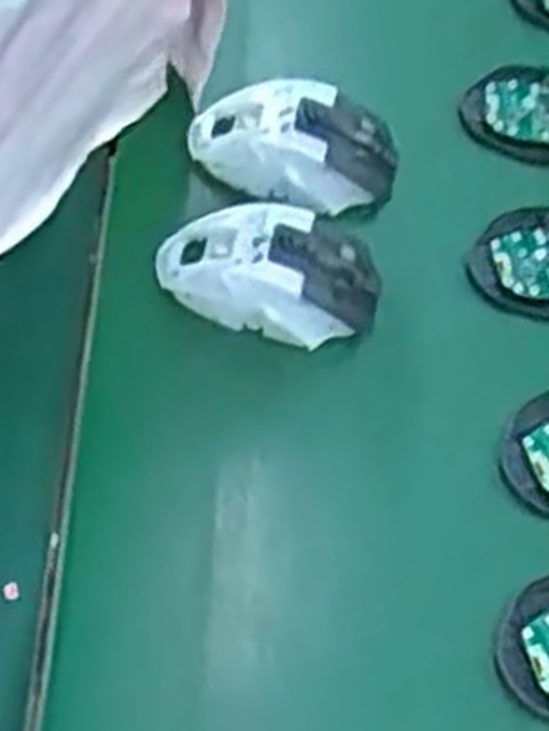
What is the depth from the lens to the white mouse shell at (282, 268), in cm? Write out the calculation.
Edges: (161, 244), (378, 303)
Actual size across the view ≈ 11.9 cm
Size in pixels = sqrt((378 - 161)^2 + (303 - 244)^2) = 225 px
Focal length ≈ 1280 px
Depth = focal length * actual size / size in pixels = 1280 * 11.9 / 225 = 67.7 cm
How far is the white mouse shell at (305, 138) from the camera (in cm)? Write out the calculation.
Edges: (193, 118), (398, 165)
Actual size across the view ≈ 11.9 cm
Size in pixels = sqrt((398 - 193)^2 + (165 - 118)^2) = 210 px
Depth = focal length * actual size / size in pixels = 1280 * 11.9 / 210 = 72.5 cm
